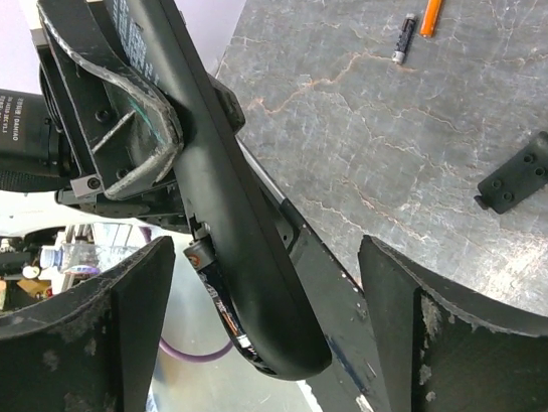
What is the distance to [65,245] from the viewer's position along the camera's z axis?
2.328ft

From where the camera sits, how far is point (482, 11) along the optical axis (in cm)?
29.5

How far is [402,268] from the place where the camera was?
0.108 meters

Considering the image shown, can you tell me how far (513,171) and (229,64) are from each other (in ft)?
1.489

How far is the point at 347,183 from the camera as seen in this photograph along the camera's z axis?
387 millimetres

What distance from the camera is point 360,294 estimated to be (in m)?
0.361

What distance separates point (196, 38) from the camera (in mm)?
649

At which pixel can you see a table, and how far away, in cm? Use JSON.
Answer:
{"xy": [403, 156], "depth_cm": 33.9}

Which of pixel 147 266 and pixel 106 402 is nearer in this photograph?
pixel 106 402

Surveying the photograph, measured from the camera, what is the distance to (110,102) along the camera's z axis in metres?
0.188

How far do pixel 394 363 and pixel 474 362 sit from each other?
4.6 centimetres

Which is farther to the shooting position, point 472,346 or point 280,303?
point 280,303

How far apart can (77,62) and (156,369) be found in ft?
2.113

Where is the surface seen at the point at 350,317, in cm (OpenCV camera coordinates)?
(7.0, 10.3, 36.6)

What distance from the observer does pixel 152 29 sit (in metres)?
0.131

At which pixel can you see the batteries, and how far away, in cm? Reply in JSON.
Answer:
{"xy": [404, 37], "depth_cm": 34.1}

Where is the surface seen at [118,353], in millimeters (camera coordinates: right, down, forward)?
(-37, 35, 94)

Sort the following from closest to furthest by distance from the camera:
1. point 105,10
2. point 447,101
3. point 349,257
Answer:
point 105,10, point 447,101, point 349,257

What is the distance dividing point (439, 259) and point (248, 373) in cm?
28.5
